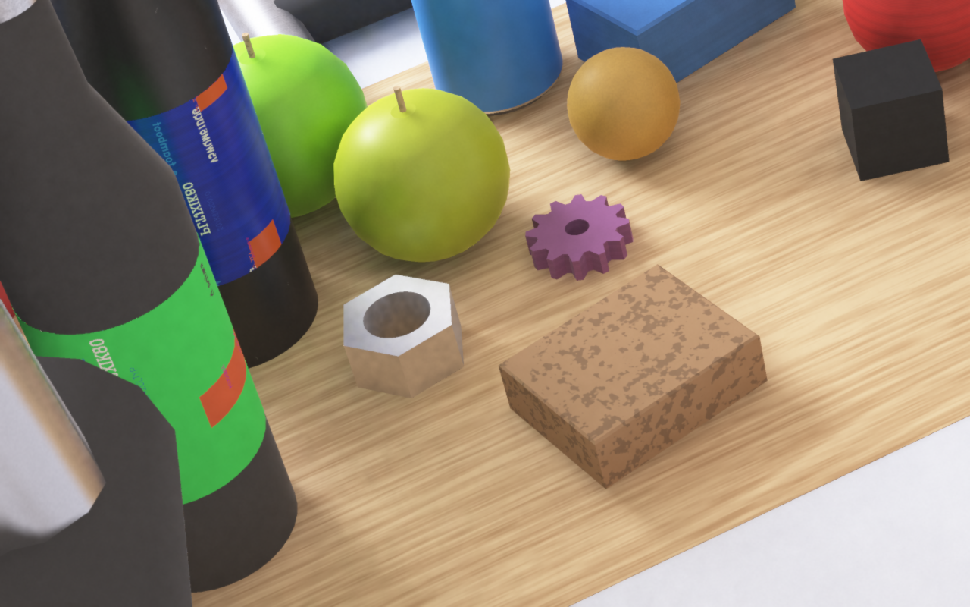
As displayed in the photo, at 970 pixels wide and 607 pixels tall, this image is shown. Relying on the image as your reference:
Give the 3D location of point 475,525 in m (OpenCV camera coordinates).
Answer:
(-0.003, 0.072, 0.733)

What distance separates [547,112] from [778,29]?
0.100m

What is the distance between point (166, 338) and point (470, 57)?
0.821 feet

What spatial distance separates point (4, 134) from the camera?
0.636 m

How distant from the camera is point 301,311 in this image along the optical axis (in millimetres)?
820

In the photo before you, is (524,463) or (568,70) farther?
(568,70)

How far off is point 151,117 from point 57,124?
110 millimetres

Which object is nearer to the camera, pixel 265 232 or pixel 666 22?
pixel 265 232

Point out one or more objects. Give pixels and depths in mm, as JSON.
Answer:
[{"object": "ball", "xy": [623, 103], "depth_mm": 833}, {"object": "nut", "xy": [403, 336], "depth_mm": 780}]

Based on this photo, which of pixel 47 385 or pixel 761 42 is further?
pixel 761 42

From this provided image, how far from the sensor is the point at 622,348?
2.459 feet

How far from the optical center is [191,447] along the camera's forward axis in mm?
698

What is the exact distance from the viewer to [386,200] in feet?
2.638

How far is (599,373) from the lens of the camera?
0.743 m

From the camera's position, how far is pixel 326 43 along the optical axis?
970mm

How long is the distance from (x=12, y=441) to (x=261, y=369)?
0.325 m

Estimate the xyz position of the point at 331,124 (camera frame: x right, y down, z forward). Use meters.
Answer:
(-0.057, -0.067, 0.842)

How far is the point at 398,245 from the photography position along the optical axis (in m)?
0.815
